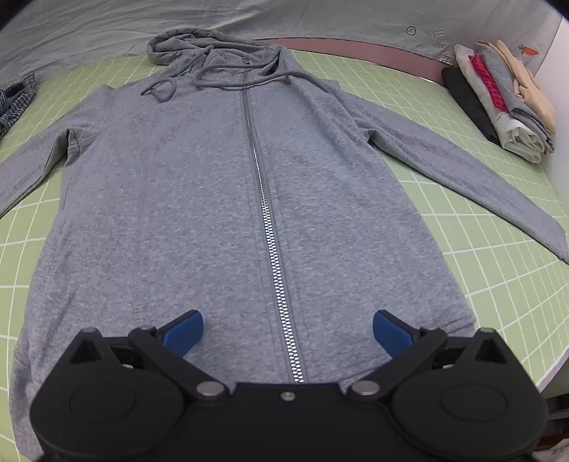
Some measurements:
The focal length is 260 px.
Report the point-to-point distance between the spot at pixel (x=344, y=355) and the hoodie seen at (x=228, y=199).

14.2 centimeters

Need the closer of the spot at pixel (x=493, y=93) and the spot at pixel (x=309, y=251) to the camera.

the spot at pixel (x=309, y=251)

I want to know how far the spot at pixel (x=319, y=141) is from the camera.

24.9 centimeters

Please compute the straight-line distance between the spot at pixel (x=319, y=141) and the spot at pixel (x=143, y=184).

17.0 centimeters

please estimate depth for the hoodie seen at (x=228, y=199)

20.1 centimeters

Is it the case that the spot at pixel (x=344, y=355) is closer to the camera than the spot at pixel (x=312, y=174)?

yes

